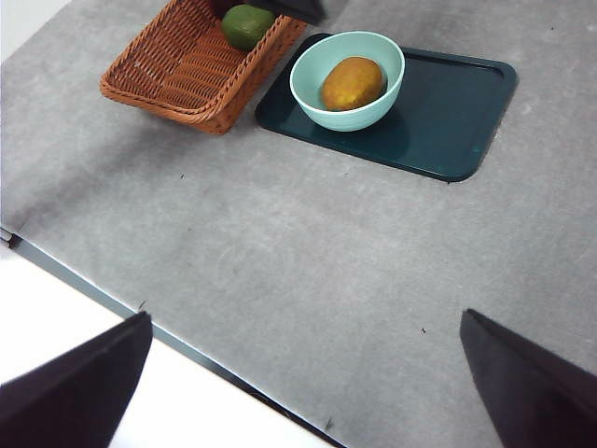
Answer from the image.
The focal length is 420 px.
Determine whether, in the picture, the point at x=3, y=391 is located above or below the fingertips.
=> below
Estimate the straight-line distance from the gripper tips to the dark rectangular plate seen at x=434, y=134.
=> 36.5 centimeters
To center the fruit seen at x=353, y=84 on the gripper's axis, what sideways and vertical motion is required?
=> 4.9 centimeters right and 4.8 centimeters up
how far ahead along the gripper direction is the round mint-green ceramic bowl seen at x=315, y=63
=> 40.2 centimeters
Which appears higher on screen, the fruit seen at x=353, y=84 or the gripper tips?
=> the fruit seen at x=353, y=84
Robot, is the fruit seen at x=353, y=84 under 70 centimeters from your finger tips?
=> yes
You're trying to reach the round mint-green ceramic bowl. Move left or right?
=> right
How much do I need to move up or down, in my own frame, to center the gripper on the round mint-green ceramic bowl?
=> 6.8 centimeters up
